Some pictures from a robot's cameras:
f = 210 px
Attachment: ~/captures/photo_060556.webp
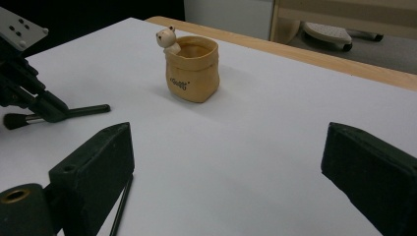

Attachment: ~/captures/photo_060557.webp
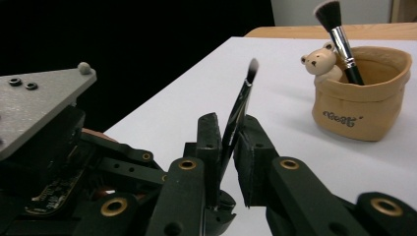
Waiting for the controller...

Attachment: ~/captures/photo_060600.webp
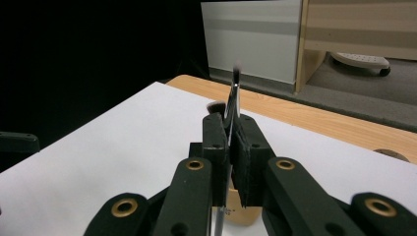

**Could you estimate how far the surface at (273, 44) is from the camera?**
I'd say 141.2 cm.

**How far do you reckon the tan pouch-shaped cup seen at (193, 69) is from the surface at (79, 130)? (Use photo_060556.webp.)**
approx 18.3 cm

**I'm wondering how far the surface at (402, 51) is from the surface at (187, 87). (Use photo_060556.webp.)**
Looks like 207.5 cm.

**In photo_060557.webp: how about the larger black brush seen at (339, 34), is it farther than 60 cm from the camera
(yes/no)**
No

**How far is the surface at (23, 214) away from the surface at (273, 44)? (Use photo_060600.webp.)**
About 144.9 cm, straight-line.

